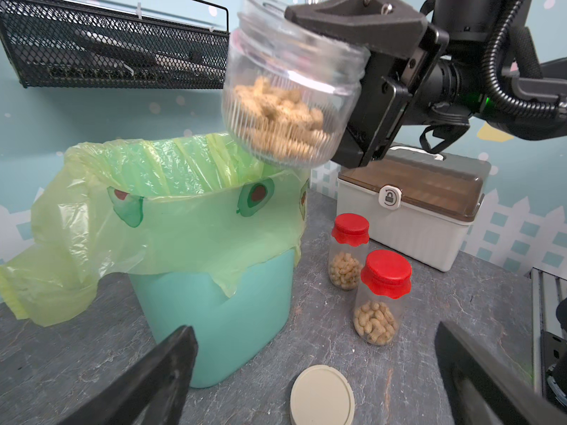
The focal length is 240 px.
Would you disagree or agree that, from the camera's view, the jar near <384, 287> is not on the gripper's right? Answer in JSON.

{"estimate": "disagree"}

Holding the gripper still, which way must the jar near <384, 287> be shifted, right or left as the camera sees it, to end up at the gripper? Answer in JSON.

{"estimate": "left"}

